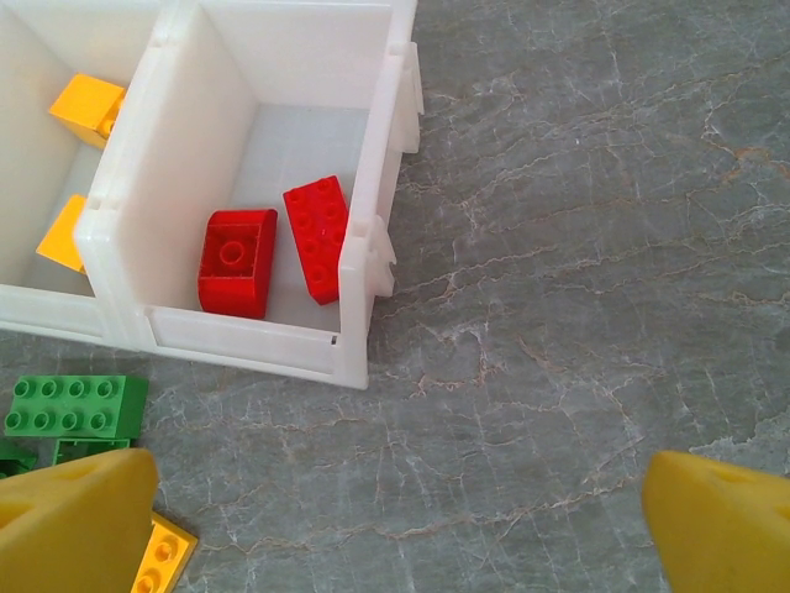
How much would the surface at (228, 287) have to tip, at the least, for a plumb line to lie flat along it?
59 deg
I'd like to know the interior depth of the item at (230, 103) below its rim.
7.5 cm
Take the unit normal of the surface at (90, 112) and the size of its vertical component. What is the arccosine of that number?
4 deg
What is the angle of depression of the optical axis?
71 deg
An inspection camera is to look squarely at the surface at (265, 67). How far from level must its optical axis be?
0 deg
